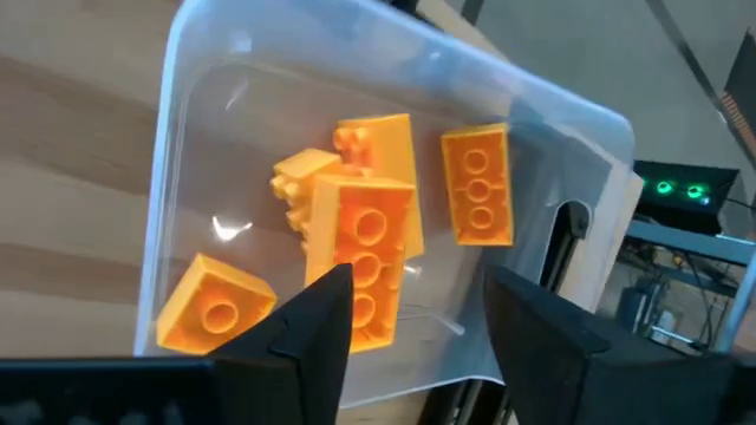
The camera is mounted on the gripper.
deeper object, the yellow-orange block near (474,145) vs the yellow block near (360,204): The yellow-orange block.
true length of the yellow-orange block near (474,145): 2.5 inches.
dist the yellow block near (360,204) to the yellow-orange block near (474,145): 3.8 inches.
